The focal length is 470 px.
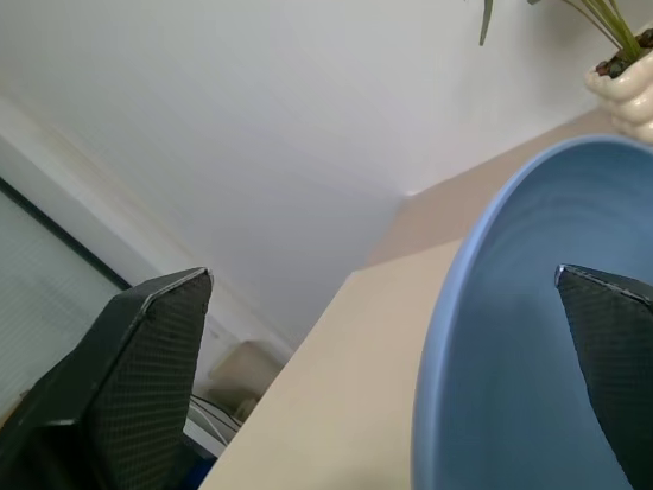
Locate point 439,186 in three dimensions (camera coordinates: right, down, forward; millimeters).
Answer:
(203, -103, 834)

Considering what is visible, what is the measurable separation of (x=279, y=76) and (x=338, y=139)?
15.1cm

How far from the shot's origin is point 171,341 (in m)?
0.080

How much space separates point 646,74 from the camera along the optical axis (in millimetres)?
432

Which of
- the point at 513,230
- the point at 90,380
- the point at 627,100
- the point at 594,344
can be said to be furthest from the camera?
the point at 627,100

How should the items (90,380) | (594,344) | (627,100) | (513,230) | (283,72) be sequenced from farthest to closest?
(283,72) > (627,100) > (513,230) > (594,344) > (90,380)

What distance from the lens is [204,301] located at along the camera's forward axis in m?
0.098

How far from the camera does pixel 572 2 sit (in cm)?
52.7

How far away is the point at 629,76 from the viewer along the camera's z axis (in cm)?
43.4

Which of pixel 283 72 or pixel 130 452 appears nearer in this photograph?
pixel 130 452

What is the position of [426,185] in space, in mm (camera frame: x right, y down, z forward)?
(180, -106, 837)

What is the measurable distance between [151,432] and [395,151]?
78.7 cm

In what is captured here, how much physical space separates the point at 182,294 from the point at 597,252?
0.413ft

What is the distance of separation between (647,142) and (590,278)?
47.1cm

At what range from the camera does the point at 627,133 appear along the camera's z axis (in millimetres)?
483

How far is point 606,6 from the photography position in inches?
17.59

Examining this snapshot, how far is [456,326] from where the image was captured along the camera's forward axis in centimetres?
9.0

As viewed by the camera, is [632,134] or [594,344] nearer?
[594,344]

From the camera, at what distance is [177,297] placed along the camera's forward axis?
3.25 inches

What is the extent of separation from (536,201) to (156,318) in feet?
0.326

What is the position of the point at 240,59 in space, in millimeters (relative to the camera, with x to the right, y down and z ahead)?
(-154, -332, 849)
